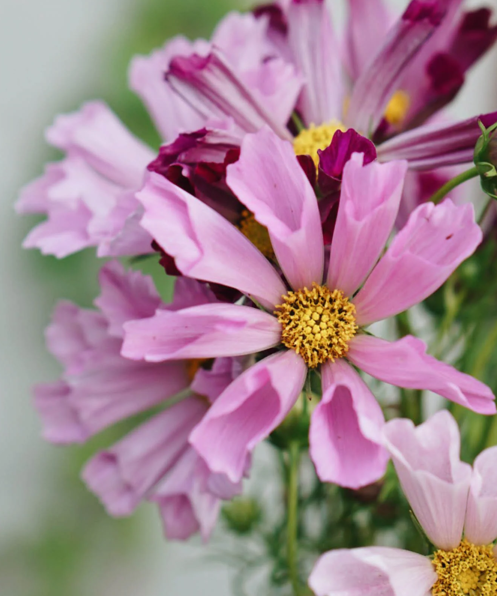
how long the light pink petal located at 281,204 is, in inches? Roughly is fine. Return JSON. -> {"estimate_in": 1}
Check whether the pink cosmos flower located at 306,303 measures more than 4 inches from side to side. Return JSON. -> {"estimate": false}
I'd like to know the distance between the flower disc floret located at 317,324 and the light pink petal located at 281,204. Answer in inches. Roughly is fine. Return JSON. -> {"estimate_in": 1}
